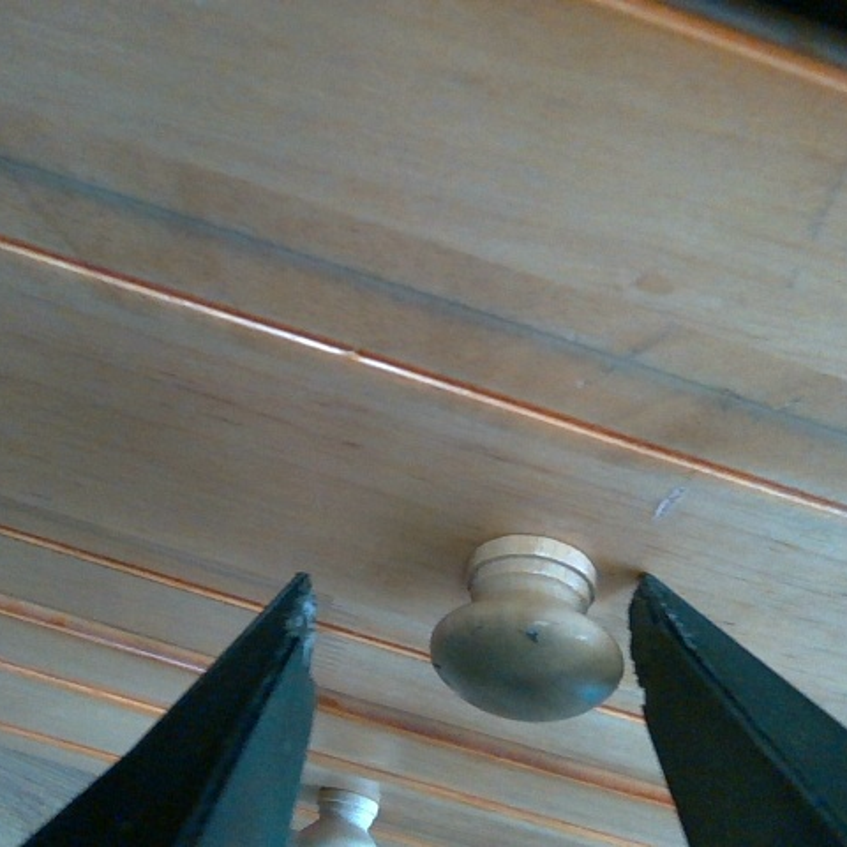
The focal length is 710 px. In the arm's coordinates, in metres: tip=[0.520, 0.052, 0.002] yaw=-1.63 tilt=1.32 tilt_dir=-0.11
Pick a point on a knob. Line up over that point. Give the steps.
Knob: pixel (528, 644)
Going straight down, the gripper lands at: (460, 589)
Gap right in the picture: about 0.005 m
Gap up in the picture: about -0.014 m
Picture right, in the arm's axes = (cos(yaw), sin(yaw)) = (cos(-1.63), sin(-1.63)) = (-0.059, -0.998)
Picture up, in the arm's axes = (-sin(yaw), cos(yaw)) = (0.998, -0.059)
Move = gap right * picture right + gap up * picture up = 0.005 * (-0.059, -0.998) + (-0.014) * (0.998, -0.059) = (-0.014, -0.004) m
Goal = tip + move = (0.520, 0.052) + (-0.014, -0.004) = (0.506, 0.048) m
Distance to move = sqrt((-0.014)^2 + (-0.004)^2) = 0.015 m
Already lined up (within 0.02 m)? 0.015 < 0.02, so yes
